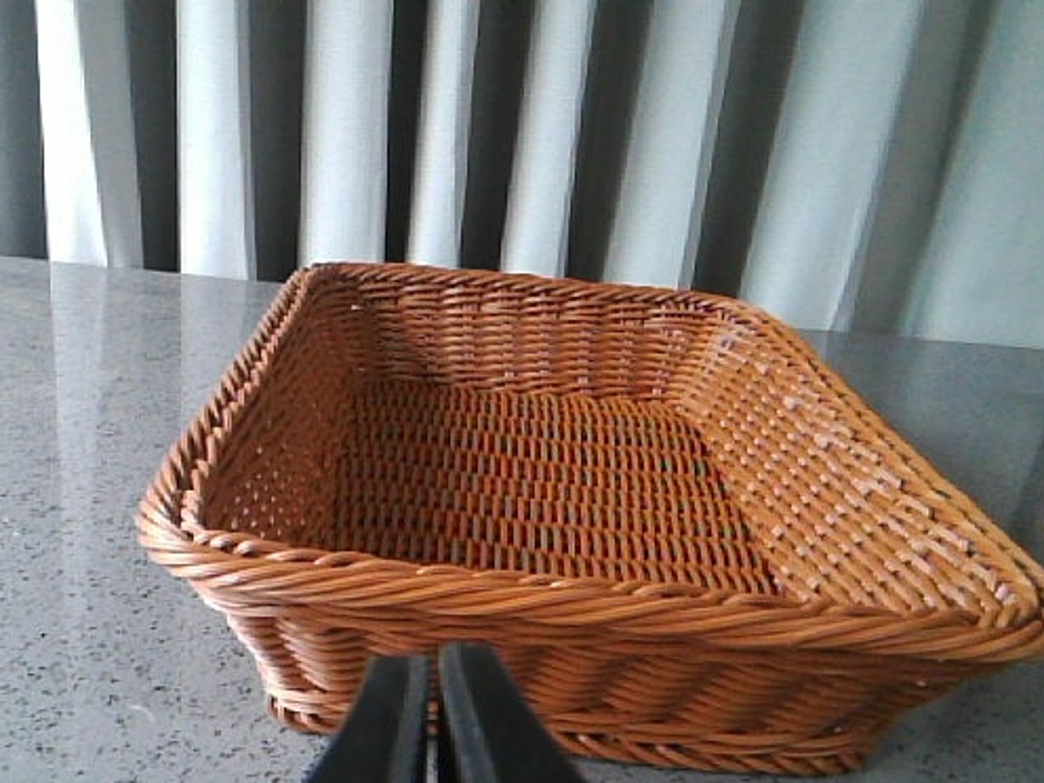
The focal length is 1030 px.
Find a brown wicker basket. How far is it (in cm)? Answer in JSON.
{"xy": [409, 598], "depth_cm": 24.4}
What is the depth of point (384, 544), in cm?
38.5
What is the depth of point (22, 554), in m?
0.375
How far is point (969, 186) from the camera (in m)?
0.752
